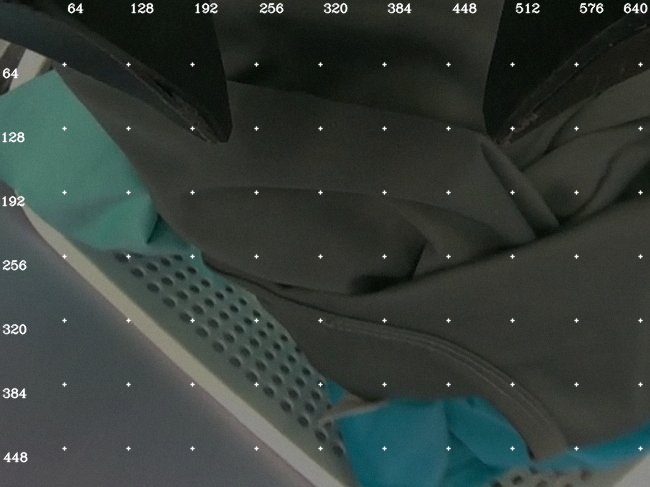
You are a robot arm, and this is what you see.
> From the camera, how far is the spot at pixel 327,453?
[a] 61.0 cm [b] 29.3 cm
[b]
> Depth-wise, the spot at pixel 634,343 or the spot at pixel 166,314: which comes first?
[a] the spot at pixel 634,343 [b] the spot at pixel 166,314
[a]
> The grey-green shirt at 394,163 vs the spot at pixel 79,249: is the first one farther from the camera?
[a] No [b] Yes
[a]
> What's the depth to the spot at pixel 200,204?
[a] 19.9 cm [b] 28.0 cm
[a]
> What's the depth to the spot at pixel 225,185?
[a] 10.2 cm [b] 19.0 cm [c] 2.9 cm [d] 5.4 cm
[b]
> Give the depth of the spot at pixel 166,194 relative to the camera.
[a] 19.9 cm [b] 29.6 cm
[a]
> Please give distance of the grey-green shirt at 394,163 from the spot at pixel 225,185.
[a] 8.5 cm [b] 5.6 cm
[b]
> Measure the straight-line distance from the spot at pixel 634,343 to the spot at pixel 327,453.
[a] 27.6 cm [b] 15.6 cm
[b]
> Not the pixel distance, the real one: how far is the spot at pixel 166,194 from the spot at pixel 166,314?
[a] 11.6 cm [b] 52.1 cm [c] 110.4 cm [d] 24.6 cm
[a]
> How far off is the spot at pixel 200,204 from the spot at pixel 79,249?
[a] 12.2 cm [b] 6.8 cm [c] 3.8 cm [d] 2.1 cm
[a]
